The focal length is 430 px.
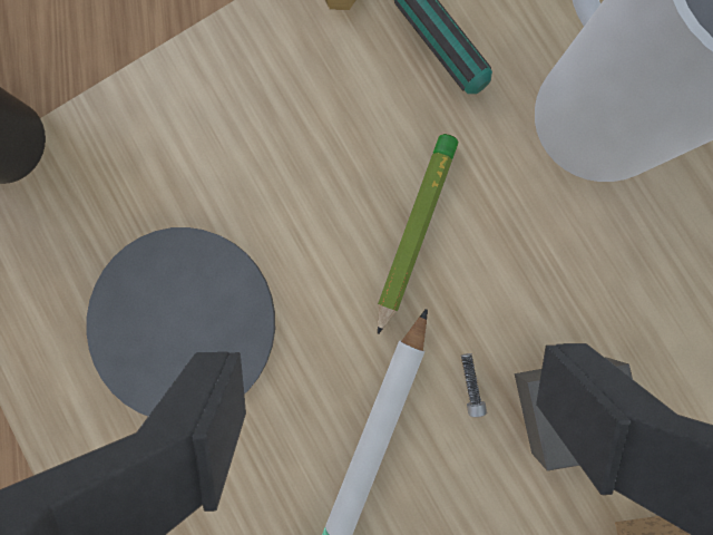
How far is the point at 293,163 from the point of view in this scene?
0.23 metres

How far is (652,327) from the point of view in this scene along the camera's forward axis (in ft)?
0.71

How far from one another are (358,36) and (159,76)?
0.373 feet

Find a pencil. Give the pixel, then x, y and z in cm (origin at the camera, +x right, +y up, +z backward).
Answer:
[416, 229], at (3.0, 1.9, -21.7)

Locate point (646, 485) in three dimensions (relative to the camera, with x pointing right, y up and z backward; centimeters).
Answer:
(5.2, -3.9, -7.8)

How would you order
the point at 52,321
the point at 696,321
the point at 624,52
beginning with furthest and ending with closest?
the point at 52,321 > the point at 696,321 > the point at 624,52

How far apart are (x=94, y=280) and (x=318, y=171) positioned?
138 millimetres

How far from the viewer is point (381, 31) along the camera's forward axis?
0.23m

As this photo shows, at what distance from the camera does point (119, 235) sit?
0.785 feet

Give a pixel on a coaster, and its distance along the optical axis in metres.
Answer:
[176,312], 0.230 metres

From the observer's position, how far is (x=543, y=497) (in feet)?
0.71

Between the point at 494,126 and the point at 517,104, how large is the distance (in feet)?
0.06

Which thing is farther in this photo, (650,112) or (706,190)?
(706,190)

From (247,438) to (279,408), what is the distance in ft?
0.08

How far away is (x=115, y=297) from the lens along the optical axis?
0.765 ft

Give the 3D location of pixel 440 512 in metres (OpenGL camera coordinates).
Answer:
(0.043, -0.125, -0.219)

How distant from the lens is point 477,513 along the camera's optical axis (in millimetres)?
218

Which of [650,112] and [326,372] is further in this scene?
[326,372]

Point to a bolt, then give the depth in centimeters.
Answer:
(472, 388), 21.4 centimeters

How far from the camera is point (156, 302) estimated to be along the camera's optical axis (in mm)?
231

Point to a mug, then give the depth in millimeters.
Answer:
(630, 88), 150 millimeters

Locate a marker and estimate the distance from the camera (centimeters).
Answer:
(378, 431), 21.0 centimeters
